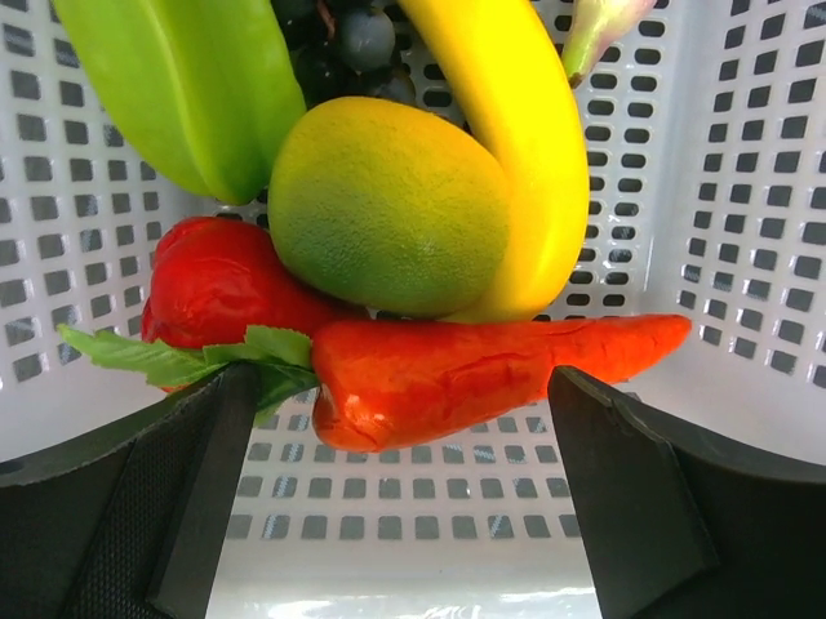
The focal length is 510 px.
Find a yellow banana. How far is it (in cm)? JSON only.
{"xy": [492, 45], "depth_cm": 15.1}
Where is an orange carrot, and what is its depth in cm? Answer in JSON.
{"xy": [405, 383], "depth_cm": 13.9}
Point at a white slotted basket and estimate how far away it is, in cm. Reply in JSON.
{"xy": [704, 110], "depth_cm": 18.3}
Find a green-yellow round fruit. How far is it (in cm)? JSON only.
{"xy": [389, 200], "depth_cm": 12.8}
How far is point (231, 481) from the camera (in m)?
0.127
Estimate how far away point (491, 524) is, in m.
0.142
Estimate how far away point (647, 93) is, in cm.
19.0
